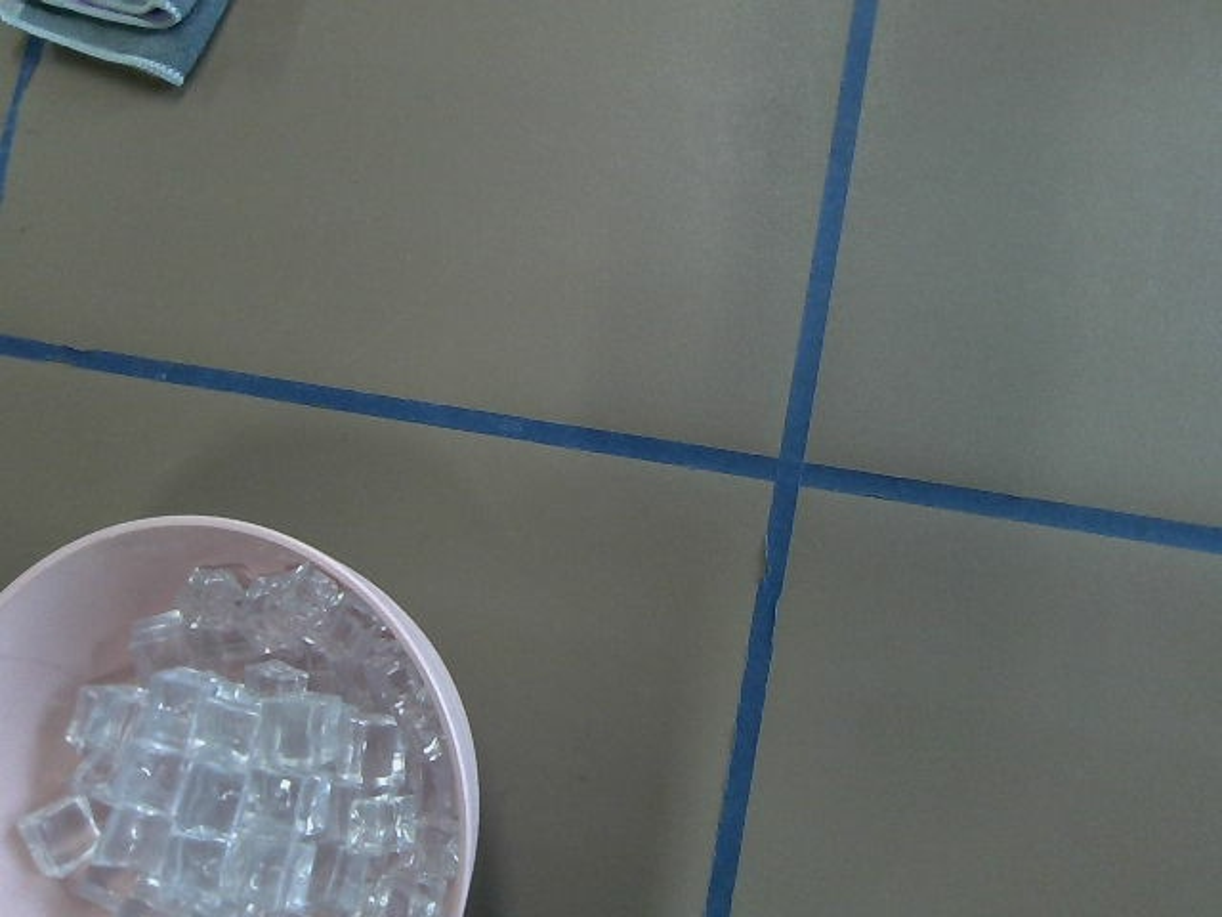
The width of the ice at pixel [58, 831] is 0.027 m.
The pink bowl at pixel [65, 612] has a depth from the camera of 0.327 m.
The camera is separated from the ice at pixel [58, 831] by 0.335 m.
